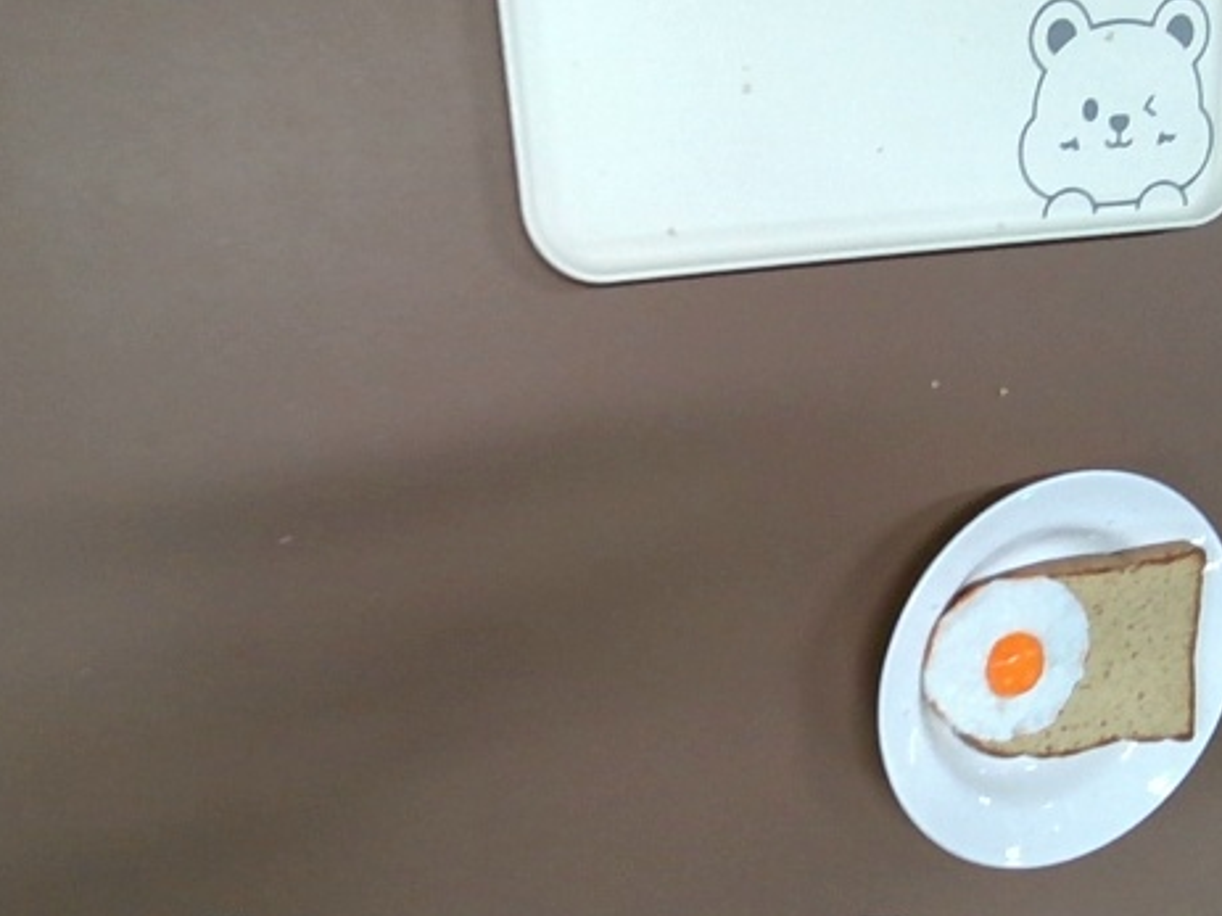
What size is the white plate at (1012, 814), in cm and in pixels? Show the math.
Actual span: about 22.3 cm
Opposite edges: (912, 816), (1207, 521)
Span in the image = sqrt((1207 - 912)^2 + (816 - 521)^2) = 417 px
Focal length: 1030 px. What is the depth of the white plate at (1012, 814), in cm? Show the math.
Distance from the camera = focal length * actual span / span in the image = 1030 * 22.3 / 417 = 55.1 cm
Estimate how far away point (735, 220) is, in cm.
46.5
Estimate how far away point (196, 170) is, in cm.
40.2
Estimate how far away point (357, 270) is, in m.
0.427
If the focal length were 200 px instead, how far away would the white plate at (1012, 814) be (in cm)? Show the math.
Distance from the camera = focal length * actual span / span in the image = 200 * 22.3 / 417 = 10.7 cm
